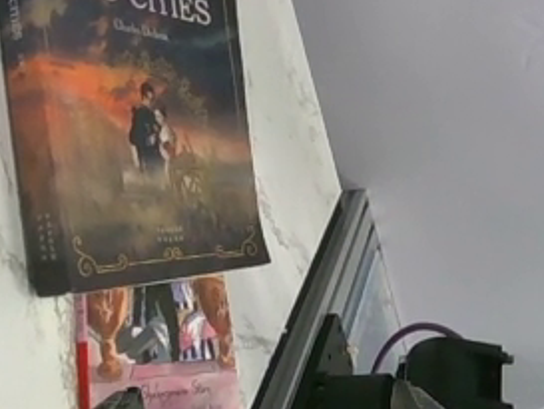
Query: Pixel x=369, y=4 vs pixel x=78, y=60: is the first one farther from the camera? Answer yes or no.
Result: yes
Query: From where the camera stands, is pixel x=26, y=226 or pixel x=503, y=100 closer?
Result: pixel x=26, y=226
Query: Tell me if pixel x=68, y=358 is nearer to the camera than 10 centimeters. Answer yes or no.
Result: no
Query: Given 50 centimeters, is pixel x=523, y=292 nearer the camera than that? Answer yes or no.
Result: no
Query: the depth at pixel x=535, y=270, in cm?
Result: 85.9 centimeters
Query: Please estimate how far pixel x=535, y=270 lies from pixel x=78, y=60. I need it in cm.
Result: 64.6 centimeters
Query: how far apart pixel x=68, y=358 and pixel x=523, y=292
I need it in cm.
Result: 64.8 centimeters
